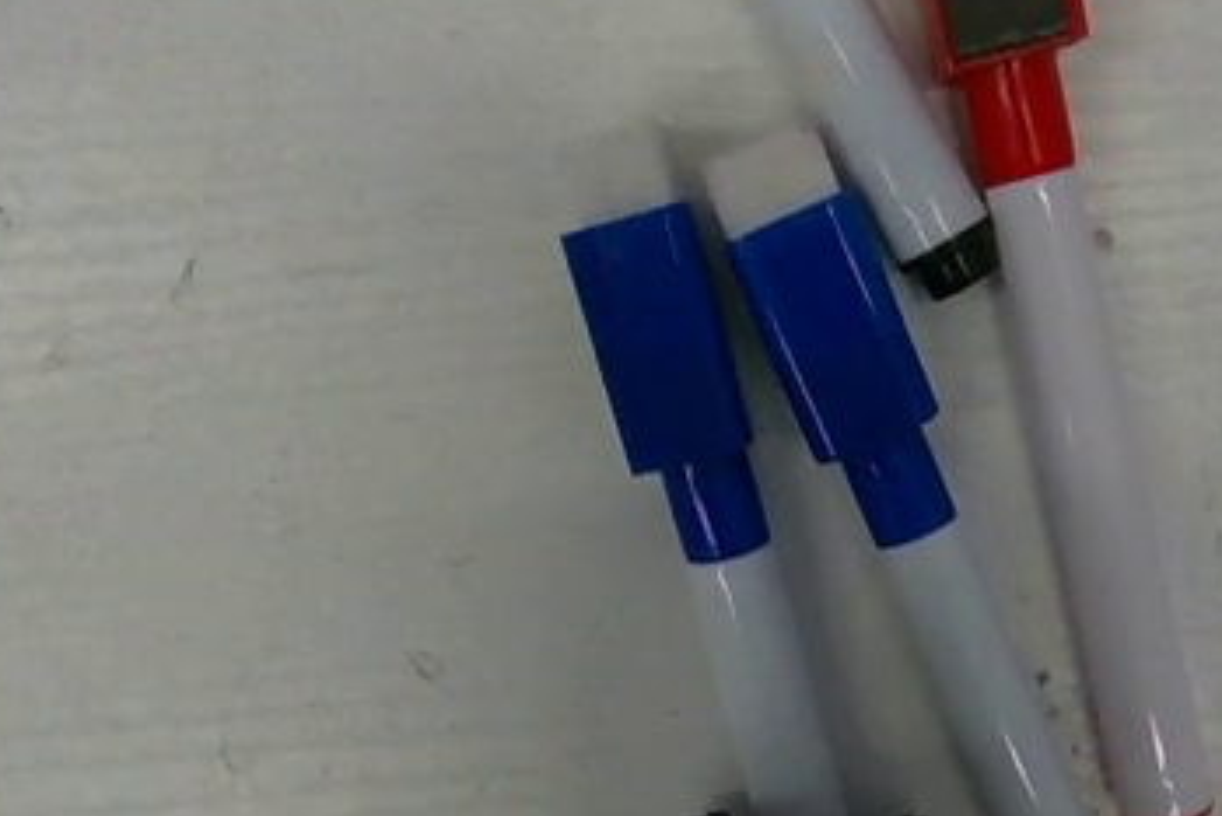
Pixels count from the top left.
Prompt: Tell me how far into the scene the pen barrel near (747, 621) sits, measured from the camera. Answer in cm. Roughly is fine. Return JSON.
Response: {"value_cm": 14}

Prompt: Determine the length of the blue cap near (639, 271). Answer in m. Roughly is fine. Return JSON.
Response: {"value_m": 0.03}

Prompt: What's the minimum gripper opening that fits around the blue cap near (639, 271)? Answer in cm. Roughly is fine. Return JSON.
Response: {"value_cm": 1}

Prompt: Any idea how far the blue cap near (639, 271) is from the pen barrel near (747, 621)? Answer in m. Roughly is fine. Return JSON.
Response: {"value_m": 0.04}

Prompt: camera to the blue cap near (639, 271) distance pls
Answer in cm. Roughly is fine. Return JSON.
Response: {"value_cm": 12}

